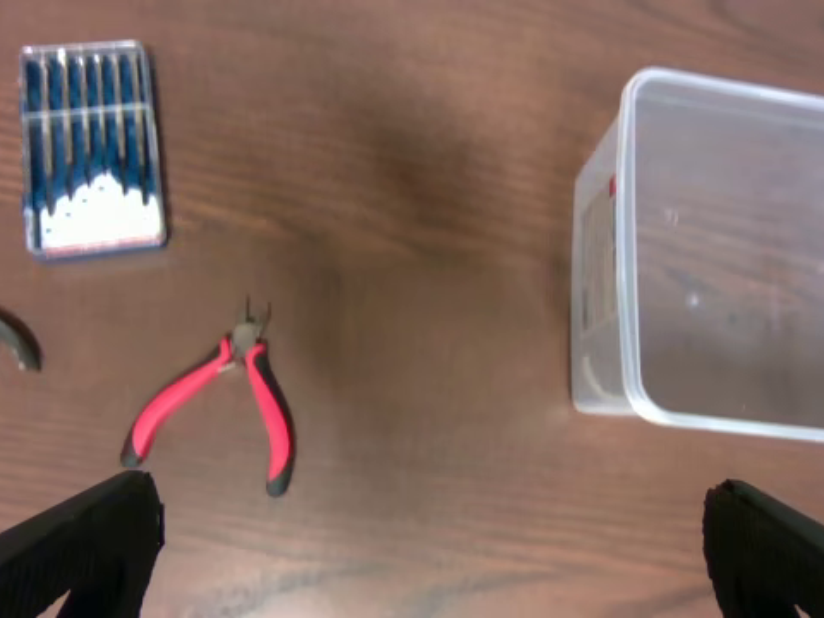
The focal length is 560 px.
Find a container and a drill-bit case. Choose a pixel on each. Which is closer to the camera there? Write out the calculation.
Container: pixel (776, 229), depth ≈ 39.0 cm
Drill-bit case: pixel (93, 194), depth ≈ 32.3 cm
Compare the depths: 32.3 < 39.0
Answer: drill-bit case
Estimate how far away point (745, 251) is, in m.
0.383
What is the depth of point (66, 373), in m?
0.301
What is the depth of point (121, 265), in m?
0.320
